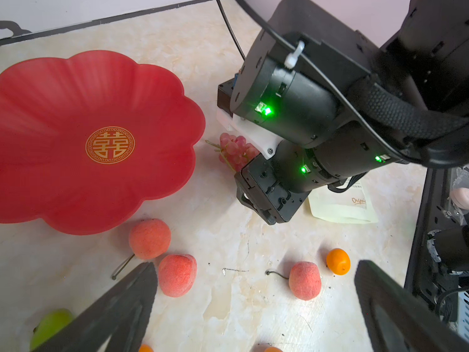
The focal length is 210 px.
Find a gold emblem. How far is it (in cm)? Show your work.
Location: (111, 143)
Endpoints: (104, 127), (116, 163)
Size in the image = √((116 - 104)² + (163 - 127)²) = 38 px
Actual size ≈ 5.6 cm
Depth = focal length · actual size / size in the image = 210 · 5.6 / 38 = 30.9 cm
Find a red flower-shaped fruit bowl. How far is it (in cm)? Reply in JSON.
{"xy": [74, 144], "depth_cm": 28.4}
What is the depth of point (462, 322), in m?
0.331
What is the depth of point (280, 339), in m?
0.251
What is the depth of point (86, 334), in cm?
6.3
